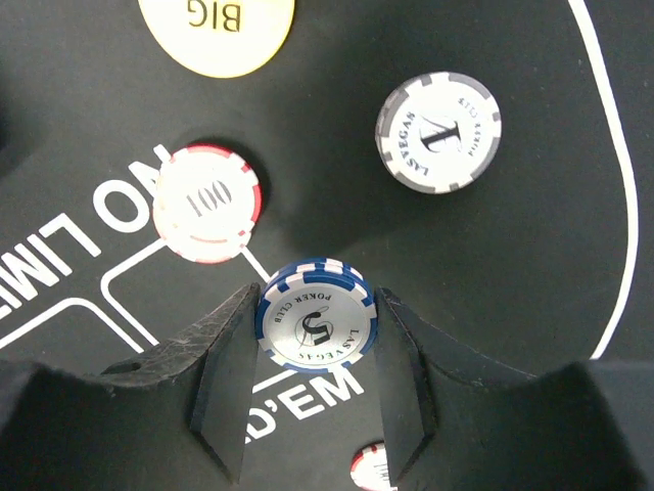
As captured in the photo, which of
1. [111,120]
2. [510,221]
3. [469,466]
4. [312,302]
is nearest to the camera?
[469,466]

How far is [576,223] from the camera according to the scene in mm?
170

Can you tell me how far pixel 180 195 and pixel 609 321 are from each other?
207 millimetres

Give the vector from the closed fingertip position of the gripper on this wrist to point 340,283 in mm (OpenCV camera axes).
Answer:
(8, -6, -25)

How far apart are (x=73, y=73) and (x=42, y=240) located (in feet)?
0.240

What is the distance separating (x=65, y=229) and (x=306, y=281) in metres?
0.113

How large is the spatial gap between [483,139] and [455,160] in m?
0.011

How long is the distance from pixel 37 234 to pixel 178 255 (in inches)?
2.34

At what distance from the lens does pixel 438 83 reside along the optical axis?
4.94 inches

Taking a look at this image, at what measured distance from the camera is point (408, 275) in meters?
0.181

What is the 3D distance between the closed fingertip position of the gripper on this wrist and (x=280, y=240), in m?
0.034

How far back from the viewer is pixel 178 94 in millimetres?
144

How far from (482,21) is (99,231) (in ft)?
0.550

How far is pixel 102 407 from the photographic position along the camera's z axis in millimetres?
46

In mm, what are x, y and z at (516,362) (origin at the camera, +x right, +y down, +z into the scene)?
(98, 61, 205)

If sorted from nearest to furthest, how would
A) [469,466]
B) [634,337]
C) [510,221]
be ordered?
[469,466]
[510,221]
[634,337]

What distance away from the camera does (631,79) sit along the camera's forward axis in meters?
0.144

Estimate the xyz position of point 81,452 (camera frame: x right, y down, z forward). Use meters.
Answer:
(-0.027, 0.023, 0.043)

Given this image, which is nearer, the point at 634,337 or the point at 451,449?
the point at 451,449

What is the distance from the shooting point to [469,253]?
0.578ft

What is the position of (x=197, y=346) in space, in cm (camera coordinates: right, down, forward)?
(-2.7, 2.2, 8.7)

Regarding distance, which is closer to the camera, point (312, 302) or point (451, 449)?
point (451, 449)

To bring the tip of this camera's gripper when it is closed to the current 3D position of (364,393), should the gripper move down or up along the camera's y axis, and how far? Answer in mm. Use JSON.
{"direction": "down", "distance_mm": 61}

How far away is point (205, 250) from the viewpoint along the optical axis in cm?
16.5

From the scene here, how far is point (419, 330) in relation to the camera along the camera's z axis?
9.8 centimetres

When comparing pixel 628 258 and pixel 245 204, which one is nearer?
pixel 245 204

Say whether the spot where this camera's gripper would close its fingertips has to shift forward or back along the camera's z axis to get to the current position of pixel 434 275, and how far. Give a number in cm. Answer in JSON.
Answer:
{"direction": "forward", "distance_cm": 3.2}
